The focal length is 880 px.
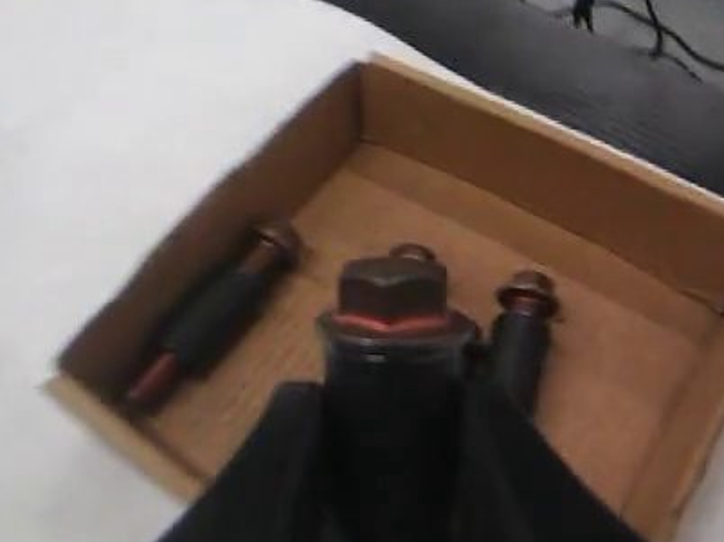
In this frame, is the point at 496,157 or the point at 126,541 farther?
the point at 496,157

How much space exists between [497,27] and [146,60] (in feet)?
0.50

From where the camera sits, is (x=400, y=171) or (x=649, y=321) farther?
(x=400, y=171)

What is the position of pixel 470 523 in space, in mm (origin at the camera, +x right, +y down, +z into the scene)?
(13, 29, 105)

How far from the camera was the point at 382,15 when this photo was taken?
0.39 meters

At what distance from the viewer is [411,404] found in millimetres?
107

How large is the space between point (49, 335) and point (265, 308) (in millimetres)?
73

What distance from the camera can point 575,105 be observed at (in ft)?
1.16

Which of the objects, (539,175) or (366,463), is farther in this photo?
(539,175)

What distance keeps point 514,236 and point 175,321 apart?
12.0 centimetres

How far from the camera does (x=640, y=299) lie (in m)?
0.30

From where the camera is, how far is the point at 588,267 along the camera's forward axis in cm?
30.3

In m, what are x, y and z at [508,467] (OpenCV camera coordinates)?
(0.015, 0.020, 0.094)

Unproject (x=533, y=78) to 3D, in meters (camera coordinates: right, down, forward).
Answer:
(0.072, -0.081, 0.364)

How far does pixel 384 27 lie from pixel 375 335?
0.983 ft

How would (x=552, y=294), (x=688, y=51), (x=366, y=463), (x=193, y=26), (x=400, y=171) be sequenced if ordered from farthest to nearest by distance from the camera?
(x=688, y=51) → (x=193, y=26) → (x=400, y=171) → (x=552, y=294) → (x=366, y=463)

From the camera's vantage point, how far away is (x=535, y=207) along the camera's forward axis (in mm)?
312

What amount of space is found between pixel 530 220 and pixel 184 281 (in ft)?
0.40

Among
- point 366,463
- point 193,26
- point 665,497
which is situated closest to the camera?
point 366,463

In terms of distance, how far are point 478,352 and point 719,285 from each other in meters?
0.08

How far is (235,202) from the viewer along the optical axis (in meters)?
0.29

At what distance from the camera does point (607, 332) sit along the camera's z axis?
0.29 meters

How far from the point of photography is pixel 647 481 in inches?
10.07
